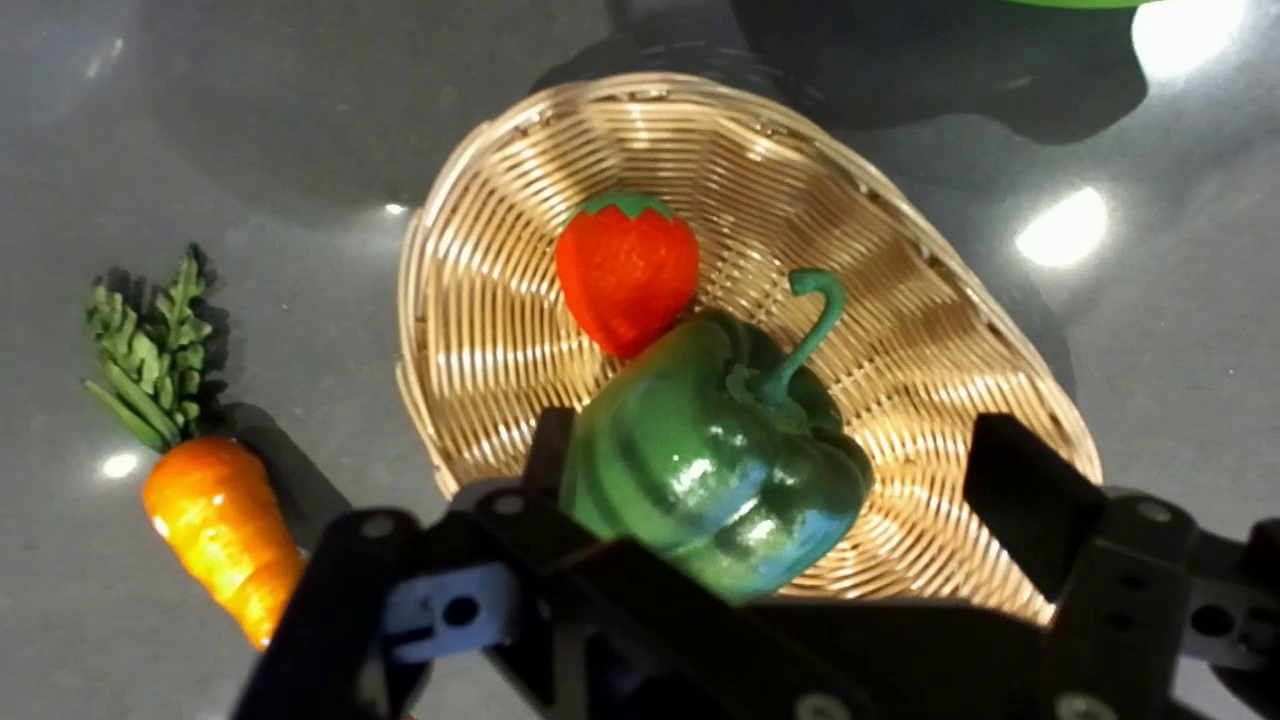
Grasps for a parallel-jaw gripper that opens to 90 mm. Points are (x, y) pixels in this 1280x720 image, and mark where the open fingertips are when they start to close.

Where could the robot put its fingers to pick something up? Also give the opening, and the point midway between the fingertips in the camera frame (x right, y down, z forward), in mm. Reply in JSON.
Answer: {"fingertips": [[172, 429], [333, 597]], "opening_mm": 88, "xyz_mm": [-149, 59, 282]}

